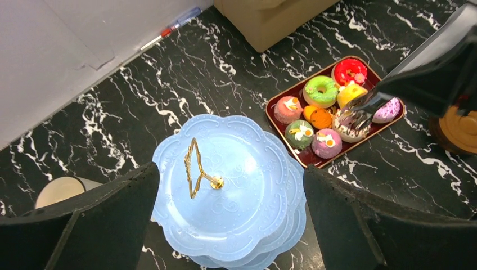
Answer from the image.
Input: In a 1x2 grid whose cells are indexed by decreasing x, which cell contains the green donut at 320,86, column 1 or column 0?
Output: Column 0.
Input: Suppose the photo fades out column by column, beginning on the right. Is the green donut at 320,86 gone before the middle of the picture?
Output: Yes.
